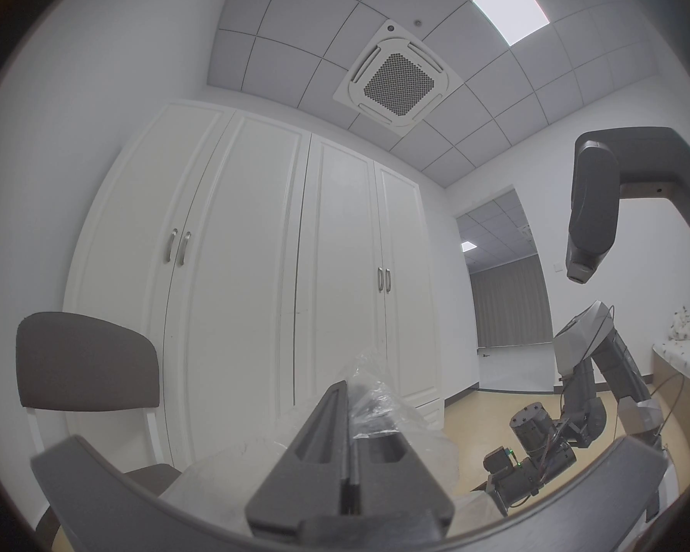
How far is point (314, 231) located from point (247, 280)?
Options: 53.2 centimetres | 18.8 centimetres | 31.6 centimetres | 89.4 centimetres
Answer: 31.6 centimetres
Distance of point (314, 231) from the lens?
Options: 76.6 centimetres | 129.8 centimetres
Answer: 76.6 centimetres
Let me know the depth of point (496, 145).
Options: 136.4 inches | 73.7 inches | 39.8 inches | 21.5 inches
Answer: 73.7 inches
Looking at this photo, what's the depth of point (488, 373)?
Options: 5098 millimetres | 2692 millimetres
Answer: 2692 millimetres
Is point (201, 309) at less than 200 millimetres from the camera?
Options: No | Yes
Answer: No
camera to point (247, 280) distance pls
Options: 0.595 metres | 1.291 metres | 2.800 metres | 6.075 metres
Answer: 0.595 metres
